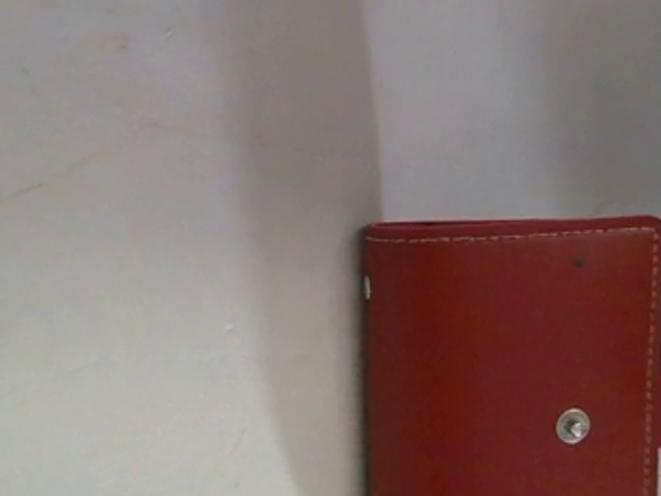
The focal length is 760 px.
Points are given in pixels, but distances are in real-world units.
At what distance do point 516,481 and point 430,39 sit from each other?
0.391 ft

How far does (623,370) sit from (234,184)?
0.110m

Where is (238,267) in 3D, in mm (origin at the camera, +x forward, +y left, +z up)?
(168, 21, -4)

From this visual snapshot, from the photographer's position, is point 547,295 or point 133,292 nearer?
point 133,292

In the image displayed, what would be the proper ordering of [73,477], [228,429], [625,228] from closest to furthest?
[73,477] → [228,429] → [625,228]

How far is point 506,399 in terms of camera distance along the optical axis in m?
0.188

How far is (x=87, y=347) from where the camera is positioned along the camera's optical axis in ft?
0.472

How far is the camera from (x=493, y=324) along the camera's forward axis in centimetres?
18.6

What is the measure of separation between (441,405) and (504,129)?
0.308 feet

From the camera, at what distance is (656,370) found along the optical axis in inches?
7.72

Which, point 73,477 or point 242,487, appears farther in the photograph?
point 242,487

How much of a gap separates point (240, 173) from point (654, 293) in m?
0.110

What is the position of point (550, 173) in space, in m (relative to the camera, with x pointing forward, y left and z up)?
(0.255, -0.074, 0.025)

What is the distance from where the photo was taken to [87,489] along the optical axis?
0.146m

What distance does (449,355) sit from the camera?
0.185 m

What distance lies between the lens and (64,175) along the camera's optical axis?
13.9cm

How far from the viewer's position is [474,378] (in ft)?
0.611
